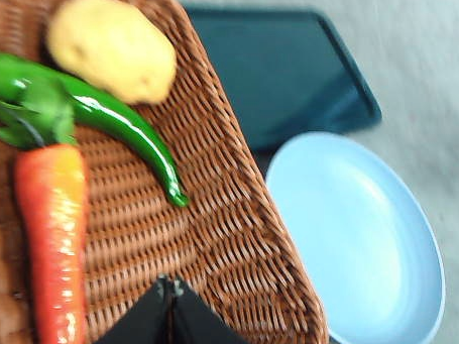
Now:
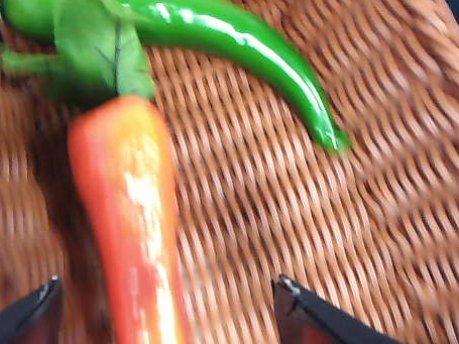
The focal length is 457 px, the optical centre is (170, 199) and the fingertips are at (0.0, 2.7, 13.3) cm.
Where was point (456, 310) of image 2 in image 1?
[241, 306]
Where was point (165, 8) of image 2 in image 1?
[91, 101]
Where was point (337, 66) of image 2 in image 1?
[184, 157]
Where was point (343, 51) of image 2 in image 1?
[188, 150]
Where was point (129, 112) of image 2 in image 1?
[64, 154]
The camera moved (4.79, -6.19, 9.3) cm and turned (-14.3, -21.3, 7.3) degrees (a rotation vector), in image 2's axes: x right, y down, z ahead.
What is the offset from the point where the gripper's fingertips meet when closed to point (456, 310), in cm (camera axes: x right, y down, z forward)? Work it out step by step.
Match in image 1: (241, 306)
Lens distortion: small
With the camera's turn undone = (241, 306) rotated by (14.3, 21.3, -7.3) degrees = (439, 173)
Shift in y = 173 − 310 = -137 px
Pixels from centre = 173 − 199 = -26 px
Depth = (focal length × move down − pixels from centre × move ahead) ÷ shift = (457 × (-6.19) − (-26) × 9.3) ÷ (-137) = (-2828.83 − (-241.8)) ÷ (-137) = -2587.03 ÷ (-137) = 18.9 cm
Right of the camera = (x − centre x) × depth ÷ focal length = (456 − 170) × 18.9 ÷ 457 = 11.8 cm
Down from the camera = (y − centre y) × depth ÷ focal length = (310 − 199) × 18.9 ÷ 457 = 4.6 cm
Offset = (right, down, depth) − fingertips = (11.8, 4.6, 18.9) − (0.0, 2.7, 13.3) = (11.8, 1.9, 5.6) cm
Is that point where the fingertips would close? no
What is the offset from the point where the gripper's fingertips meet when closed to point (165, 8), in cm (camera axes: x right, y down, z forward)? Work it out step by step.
Match in image 1: (91, 101)
Lens distortion: small
With the camera's turn undone = (91, 101) rotated by (14.3, 21.3, -7.3) degrees = (243, -28)
Shift in x = 243 − 165 = 78 px
Pixels from centre = 243 − 170 = 73 px
Depth = (focal length × move right − pixels from centre × move ahead) ÷ shift = (457 × 4.79 − 73 × 9.3) ÷ 78 = (2189.03 − 678.9) ÷ 78 = 1510.13 ÷ 78 = 19.4 cm
Right of the camera = (x − centre x) × depth ÷ focal length = (165 − 170) × 19.4 ÷ 457 = -0.2 cm
Down from the camera = (y − centre y) × depth ÷ focal length = (8 − 199) × 19.4 ÷ 457 = -8.1 cm
Offset = (right, down, depth) − fingertips = (-0.2, -8.1, 19.4) − (0.0, 2.7, 13.3) = (-0.2, -10.8, 6.1) cm
Is that point where the fingertips would close? no
